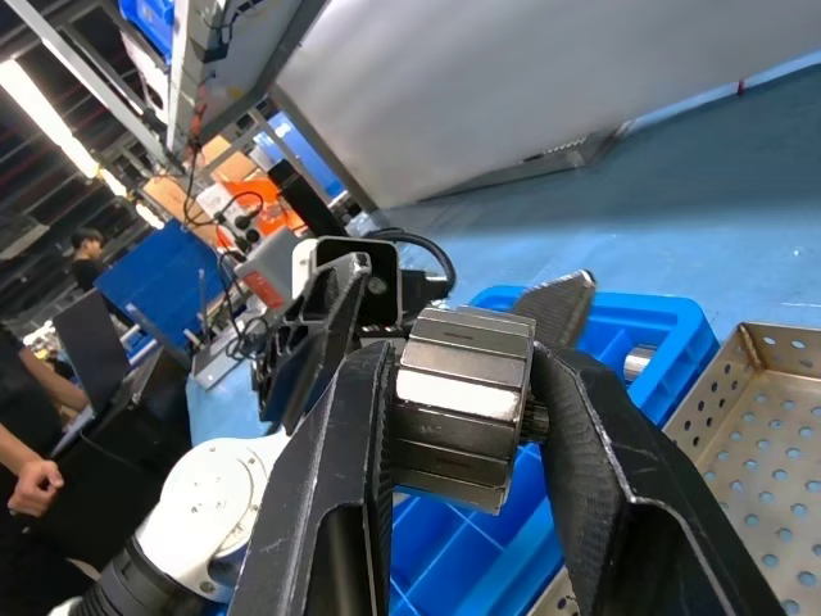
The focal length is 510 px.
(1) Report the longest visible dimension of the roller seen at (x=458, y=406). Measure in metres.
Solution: 0.035
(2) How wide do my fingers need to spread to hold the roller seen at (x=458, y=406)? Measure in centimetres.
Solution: 2.1
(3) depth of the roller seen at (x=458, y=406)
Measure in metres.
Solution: 0.084
